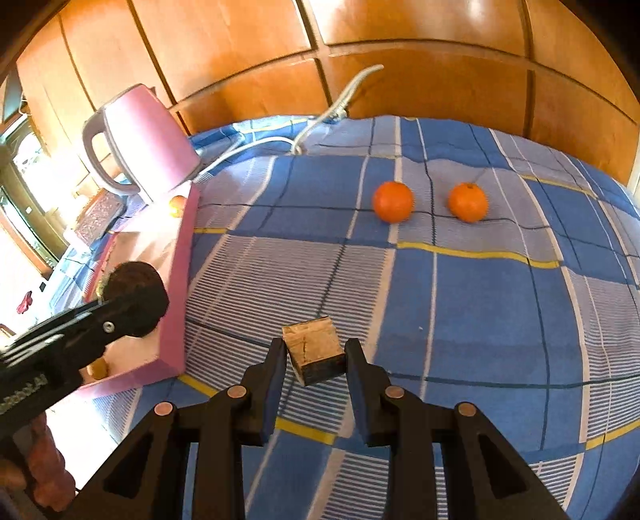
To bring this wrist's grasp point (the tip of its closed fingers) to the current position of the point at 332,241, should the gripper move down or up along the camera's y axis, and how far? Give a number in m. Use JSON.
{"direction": "up", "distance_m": 0.070}

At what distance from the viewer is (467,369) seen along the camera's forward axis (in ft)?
0.397

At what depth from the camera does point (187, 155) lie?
1.214 ft

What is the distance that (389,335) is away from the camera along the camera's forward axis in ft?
0.491

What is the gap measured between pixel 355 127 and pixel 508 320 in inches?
14.31

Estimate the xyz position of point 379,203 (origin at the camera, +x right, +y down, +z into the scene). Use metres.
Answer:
(0.056, -0.066, 0.200)

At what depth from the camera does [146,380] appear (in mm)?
153

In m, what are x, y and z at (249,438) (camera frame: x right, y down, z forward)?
(-0.020, 0.050, 0.063)

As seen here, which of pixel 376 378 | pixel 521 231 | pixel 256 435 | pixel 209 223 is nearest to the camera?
pixel 256 435

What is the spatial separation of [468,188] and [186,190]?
0.366 m

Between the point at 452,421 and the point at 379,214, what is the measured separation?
6.97 inches

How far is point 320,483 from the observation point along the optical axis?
101 millimetres

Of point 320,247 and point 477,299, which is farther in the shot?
point 320,247

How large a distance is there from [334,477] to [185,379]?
0.128m

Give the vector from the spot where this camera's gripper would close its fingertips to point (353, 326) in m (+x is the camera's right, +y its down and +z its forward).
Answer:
(0.024, -0.005, 0.030)

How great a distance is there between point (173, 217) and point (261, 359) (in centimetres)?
26.4

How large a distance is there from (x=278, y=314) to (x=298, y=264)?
0.050m

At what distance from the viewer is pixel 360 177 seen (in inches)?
10.00

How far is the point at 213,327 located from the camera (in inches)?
7.20

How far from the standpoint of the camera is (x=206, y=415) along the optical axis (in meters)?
0.062

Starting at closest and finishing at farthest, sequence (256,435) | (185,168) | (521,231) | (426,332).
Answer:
(256,435), (426,332), (521,231), (185,168)

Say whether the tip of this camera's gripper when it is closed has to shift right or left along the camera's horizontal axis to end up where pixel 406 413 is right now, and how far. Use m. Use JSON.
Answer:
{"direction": "right", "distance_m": 0.028}

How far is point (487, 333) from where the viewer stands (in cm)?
13.1

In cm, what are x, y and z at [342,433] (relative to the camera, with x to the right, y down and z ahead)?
(1.5, 8.6, 11.8)

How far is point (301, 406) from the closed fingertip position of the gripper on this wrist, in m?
0.041

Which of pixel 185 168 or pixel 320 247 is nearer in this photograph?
pixel 320 247

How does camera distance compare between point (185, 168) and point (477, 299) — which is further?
point (185, 168)
